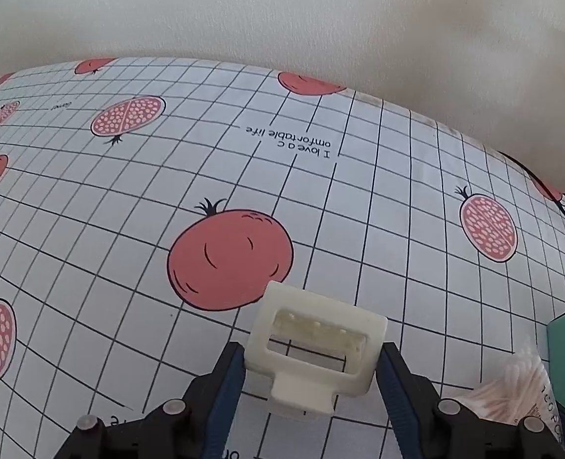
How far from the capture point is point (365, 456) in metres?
0.109

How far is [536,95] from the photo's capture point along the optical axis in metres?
0.243

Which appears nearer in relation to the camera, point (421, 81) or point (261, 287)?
point (261, 287)

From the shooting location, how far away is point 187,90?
0.258 meters

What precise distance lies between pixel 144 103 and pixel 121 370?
0.747 feet

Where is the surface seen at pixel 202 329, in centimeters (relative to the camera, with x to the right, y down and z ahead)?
(-4.0, 4.8, 14.0)

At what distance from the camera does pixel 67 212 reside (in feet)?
0.566

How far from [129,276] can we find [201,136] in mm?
119

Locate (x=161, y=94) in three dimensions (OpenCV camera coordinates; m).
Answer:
(-0.116, -0.131, 0.254)

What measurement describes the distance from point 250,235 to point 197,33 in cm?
32.9

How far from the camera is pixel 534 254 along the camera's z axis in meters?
0.191

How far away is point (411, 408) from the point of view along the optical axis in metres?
0.067

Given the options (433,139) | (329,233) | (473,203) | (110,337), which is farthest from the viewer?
(433,139)

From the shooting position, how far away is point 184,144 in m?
0.213

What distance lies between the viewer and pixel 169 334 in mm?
137

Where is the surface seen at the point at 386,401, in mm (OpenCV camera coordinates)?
(36, 59, 88)

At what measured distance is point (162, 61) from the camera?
0.294 m

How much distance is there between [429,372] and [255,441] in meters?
0.097

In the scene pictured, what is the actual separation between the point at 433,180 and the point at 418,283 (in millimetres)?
98

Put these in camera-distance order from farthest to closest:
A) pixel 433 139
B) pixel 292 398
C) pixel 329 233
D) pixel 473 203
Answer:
pixel 433 139, pixel 473 203, pixel 329 233, pixel 292 398

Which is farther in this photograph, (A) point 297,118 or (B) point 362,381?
(A) point 297,118

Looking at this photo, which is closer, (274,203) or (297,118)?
(274,203)

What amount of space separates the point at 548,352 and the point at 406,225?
147 mm
